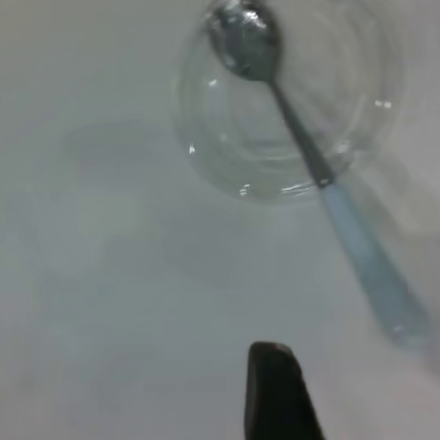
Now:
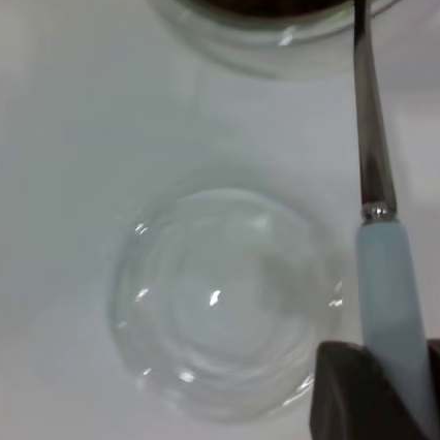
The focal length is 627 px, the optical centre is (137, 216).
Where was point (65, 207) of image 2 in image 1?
[106, 67]
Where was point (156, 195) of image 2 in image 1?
[175, 20]
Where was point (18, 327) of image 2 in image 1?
[98, 191]
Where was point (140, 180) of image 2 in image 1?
[159, 13]
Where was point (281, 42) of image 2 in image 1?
out of view
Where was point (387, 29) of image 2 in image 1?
out of view
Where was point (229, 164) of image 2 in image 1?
out of view
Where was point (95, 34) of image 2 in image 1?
out of view
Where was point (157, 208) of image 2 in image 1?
[179, 30]
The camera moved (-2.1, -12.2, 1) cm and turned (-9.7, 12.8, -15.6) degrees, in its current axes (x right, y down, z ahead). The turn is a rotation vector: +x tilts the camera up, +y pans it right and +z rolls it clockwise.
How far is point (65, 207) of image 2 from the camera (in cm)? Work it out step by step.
Match in image 1: (106, 67)
Lens distortion: small
Corrected for the turn = (106, 67) rotated by (9.7, -12.8, 15.6) degrees = (18, -80)
Parallax in y = -80 - 207 = -287 px
Pixels from centre = -80 - 216 = -296 px
Depth = (focal length * move down - pixels from centre * move ahead) / parallax = (627 * (-12.2) - (-296) * 1) / (-287) = (-7649.4 - (-296)) / (-287) = -7353.4 / (-287) = 25.6 cm
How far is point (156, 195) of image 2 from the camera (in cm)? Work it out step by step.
Match in image 1: (175, 20)
Lens distortion: small
Corrected for the turn = (175, 20) rotated by (9.7, -12.8, 15.6) degrees = (104, -104)
Parallax in y = -104 - 195 = -299 px
Pixels from centre = -104 - 216 = -320 px
Depth = (focal length * move down - pixels from centre * move ahead) / parallax = (627 * (-12.2) - (-320) * 1) / (-299) = (-7649.4 - (-320)) / (-299) = -7329.4 / (-299) = 24.5 cm
